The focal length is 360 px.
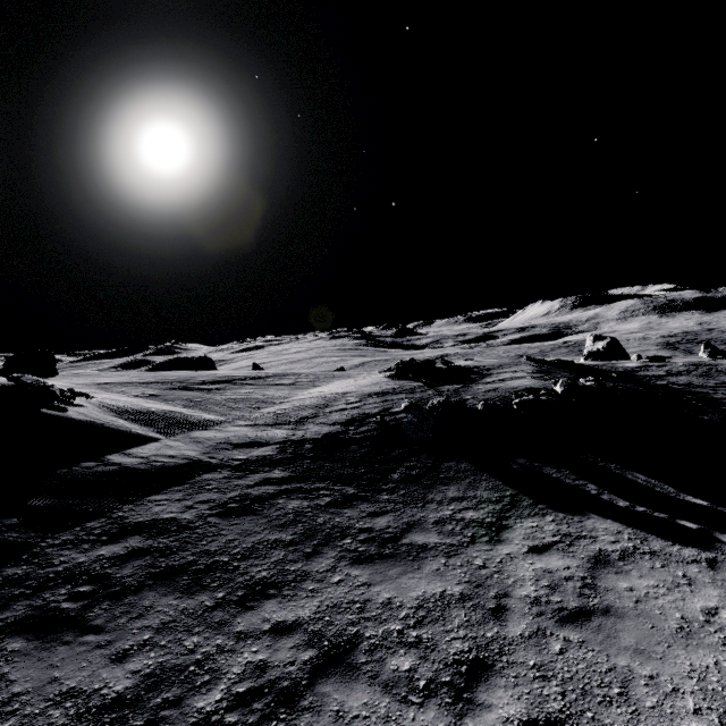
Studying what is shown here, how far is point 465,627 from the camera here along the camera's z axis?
252 inches

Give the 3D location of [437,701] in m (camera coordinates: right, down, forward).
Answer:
(1.06, 4.84, 5.19)

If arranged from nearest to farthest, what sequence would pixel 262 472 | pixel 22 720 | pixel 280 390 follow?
pixel 22 720 < pixel 262 472 < pixel 280 390

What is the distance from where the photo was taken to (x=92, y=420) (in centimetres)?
1491

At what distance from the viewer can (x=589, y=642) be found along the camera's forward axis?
19.5 feet

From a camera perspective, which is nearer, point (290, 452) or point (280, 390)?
point (290, 452)

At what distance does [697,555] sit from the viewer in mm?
7801

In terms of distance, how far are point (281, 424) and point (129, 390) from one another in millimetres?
13046

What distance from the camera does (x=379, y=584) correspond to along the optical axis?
24.6 feet

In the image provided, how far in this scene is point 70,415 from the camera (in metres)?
14.6

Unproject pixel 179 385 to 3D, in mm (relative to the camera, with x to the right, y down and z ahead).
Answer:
(-13910, 1680, 27562)

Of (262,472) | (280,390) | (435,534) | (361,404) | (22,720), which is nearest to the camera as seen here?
(22,720)

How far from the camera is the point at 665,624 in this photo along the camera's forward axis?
6184 millimetres

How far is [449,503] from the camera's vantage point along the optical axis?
10648mm

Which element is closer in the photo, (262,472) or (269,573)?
(269,573)

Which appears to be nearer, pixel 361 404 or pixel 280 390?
pixel 361 404

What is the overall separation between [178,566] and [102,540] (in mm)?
2333

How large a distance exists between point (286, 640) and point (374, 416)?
11.7m

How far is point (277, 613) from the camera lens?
6871mm

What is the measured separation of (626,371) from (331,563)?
25611 millimetres

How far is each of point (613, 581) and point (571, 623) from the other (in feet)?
5.35

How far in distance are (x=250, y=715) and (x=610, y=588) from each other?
6.74m

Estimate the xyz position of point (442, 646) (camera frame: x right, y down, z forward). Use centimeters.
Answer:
(133, 472, 606)
